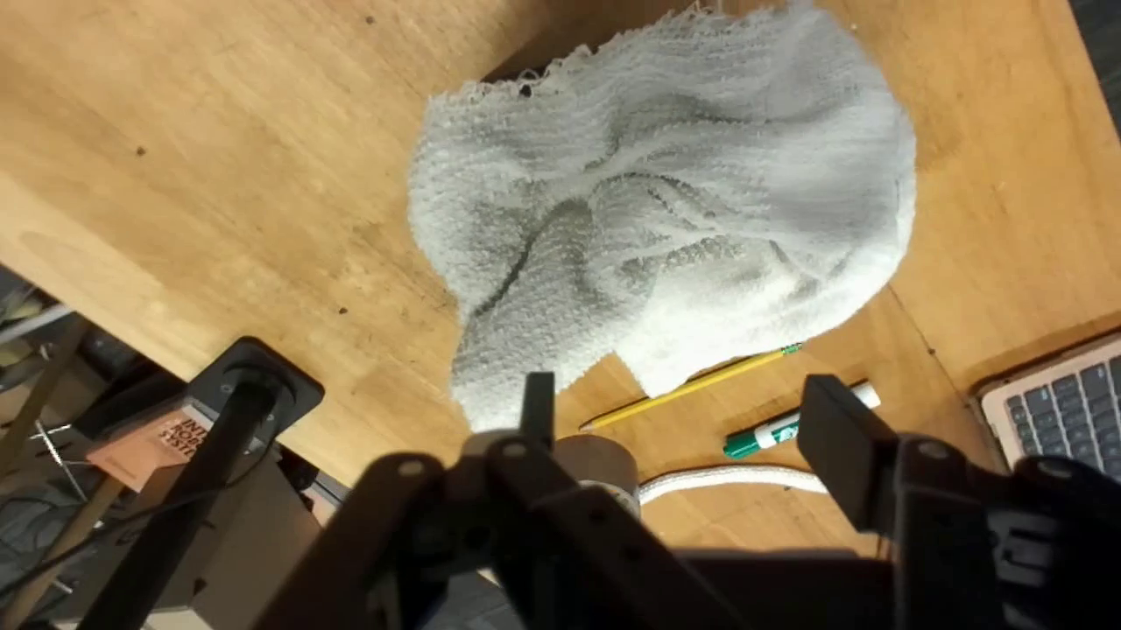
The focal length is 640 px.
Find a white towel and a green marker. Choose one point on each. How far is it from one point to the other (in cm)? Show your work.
White towel: pixel (663, 189), depth ≈ 23.3 cm
Green marker: pixel (745, 443), depth ≈ 50.8 cm
Offset across the image ≈ 18.1 cm
Depth offset = 50.8 - 23.3 = 27.5 cm
Distance = √(offset across the image² + depth offset²) = √(18.1² + 27.5²) = 32.9 cm
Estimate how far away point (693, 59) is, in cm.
22.2
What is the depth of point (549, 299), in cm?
24.4
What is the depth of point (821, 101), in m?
0.221
